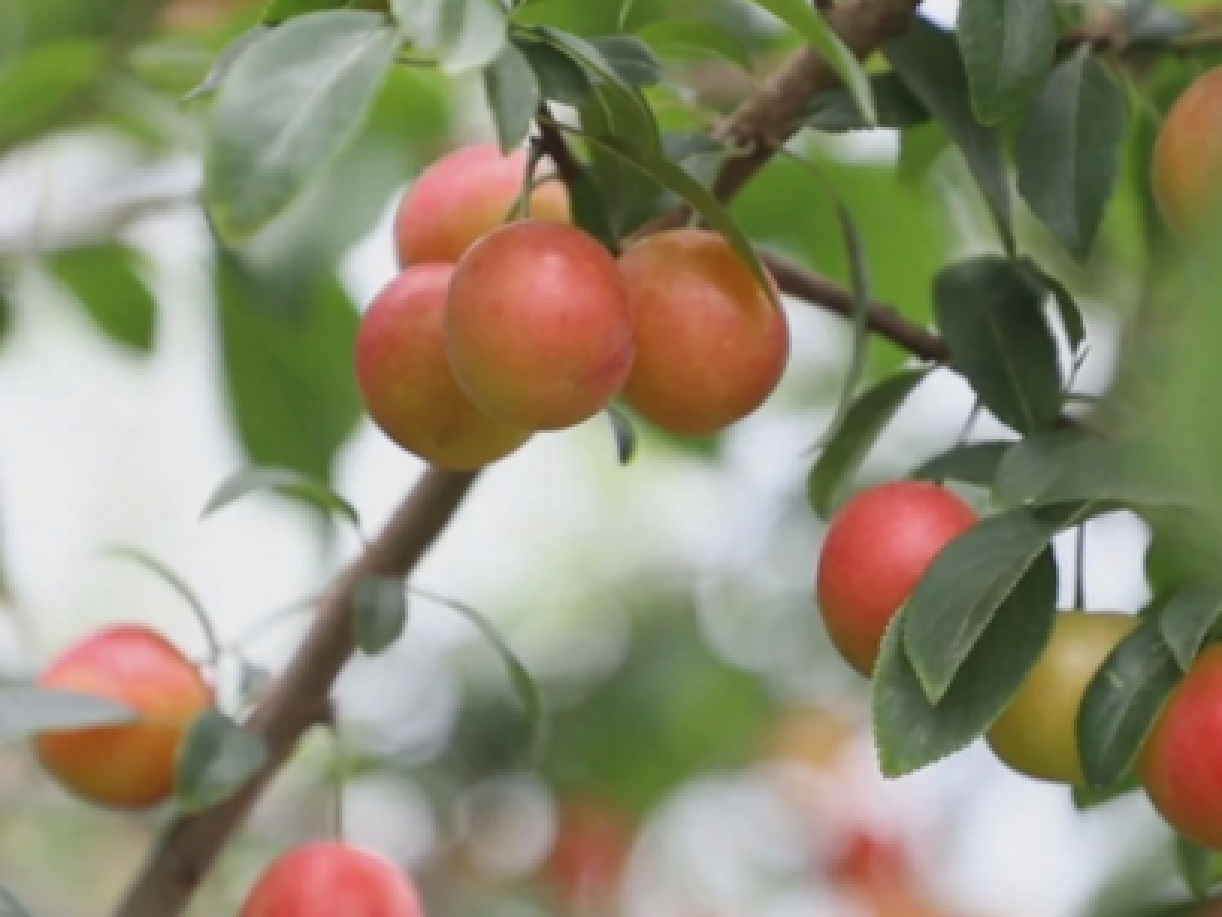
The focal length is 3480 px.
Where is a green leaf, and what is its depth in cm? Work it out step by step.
Position in the image: (288, 113)
Edge pixels: (213, 222), (364, 13)
Size in pixels = √((364 - 213)² + (222 - 13)²) = 258 px
Physical size ≈ 3.5 cm
Depth = focal length · physical size / size in pixels = 3480 · 3.5 / 258 = 47.2 cm
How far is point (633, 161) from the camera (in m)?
0.548
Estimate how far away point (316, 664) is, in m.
0.648
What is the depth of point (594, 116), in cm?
55.1
